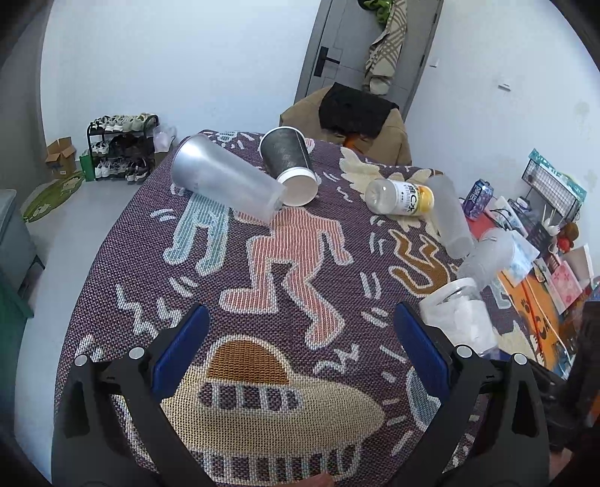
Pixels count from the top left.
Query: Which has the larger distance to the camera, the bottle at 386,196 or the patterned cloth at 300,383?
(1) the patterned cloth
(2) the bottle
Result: (2)
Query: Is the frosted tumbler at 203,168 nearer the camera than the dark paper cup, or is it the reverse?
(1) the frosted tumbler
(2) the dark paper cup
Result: (1)
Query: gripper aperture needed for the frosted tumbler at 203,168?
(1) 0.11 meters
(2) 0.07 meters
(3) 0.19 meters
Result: (2)
